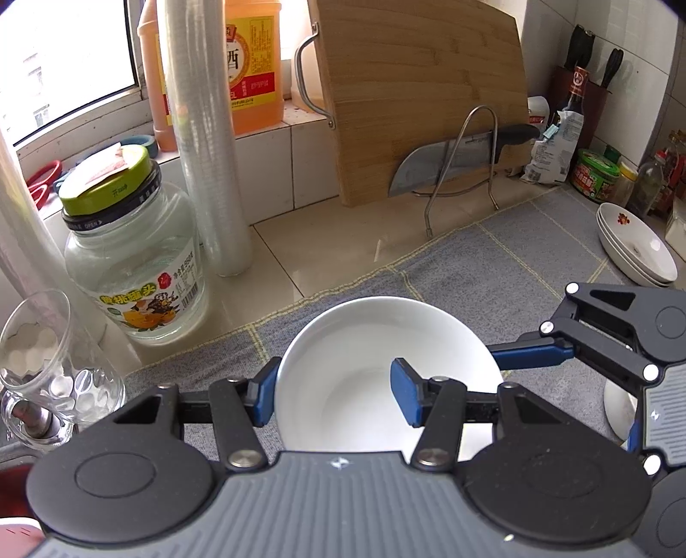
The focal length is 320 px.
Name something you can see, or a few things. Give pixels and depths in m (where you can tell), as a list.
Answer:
- red flower [623, 219]
- wooden cutting board [429, 86]: 0.277 m
- wire rack [455, 163]
- white bowl [377, 356]: 0.163 m
- grey mat [515, 275]: 0.319 m
- green lid [114, 187]: 0.151 m

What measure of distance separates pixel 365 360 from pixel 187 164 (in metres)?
0.190

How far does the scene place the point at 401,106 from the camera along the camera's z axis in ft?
0.885

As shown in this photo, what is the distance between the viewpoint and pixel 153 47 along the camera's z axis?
0.184 m

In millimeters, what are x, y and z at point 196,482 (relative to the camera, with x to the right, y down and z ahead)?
(-28, 38, 49)

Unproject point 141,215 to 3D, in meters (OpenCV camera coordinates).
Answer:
(-0.130, -0.048, 0.178)

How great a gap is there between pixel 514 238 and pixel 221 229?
0.343m

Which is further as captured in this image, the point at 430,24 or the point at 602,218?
the point at 602,218

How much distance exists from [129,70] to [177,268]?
283mm

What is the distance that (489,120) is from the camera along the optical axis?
0.327 m

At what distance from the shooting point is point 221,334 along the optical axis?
255mm

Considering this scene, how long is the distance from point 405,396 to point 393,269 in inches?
8.02

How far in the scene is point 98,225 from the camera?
156mm

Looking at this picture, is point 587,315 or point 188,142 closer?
point 587,315

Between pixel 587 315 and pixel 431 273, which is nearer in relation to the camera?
pixel 587 315

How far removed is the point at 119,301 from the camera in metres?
0.184

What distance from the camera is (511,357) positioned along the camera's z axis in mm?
139

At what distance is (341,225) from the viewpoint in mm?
358
